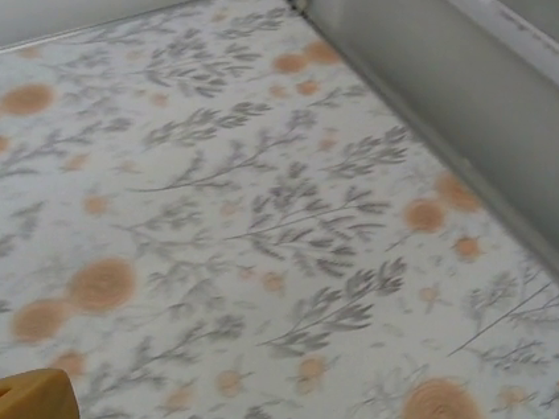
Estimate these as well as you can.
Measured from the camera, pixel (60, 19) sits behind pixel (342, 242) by 18.5 cm.
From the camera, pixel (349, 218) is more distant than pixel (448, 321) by 5.1 cm.
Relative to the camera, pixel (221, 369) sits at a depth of 30.3 cm.
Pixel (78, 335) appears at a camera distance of 31.9 cm.
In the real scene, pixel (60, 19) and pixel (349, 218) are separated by 37.7 cm, point to point.
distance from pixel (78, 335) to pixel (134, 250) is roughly 6.4 cm
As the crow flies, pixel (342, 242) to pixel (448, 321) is 8.7 cm.
